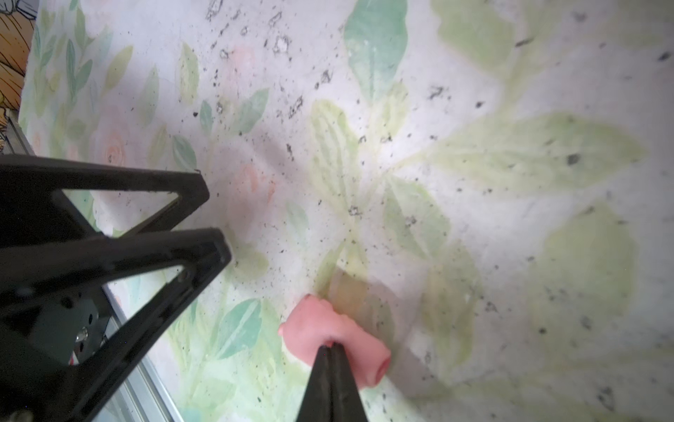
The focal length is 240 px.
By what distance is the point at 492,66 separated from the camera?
3.54 inches

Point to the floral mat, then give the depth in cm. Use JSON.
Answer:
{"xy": [474, 146], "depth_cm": 9.3}

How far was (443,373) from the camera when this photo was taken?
0.319 feet

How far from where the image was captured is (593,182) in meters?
0.078

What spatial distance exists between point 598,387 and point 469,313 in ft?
0.132

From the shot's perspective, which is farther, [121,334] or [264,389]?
[264,389]

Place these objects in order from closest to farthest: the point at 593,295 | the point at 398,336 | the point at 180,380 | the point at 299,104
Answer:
the point at 593,295 → the point at 398,336 → the point at 299,104 → the point at 180,380

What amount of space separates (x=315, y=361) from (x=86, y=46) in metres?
0.369

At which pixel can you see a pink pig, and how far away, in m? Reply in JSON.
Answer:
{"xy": [310, 329], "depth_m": 0.103}

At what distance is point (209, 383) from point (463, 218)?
18.3 cm

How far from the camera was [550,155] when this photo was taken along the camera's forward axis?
0.270 ft

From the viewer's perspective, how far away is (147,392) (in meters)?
0.198

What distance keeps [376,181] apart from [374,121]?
26 mm

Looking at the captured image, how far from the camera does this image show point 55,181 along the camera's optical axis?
10.4cm

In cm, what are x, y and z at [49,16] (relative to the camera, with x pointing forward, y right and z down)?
(29.2, -34.6, -23.9)

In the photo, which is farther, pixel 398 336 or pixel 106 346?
pixel 398 336

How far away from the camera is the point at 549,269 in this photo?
8.3 centimetres

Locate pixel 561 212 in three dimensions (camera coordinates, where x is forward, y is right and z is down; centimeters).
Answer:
(8.1, 7.9, -0.3)

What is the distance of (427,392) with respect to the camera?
10.0 centimetres
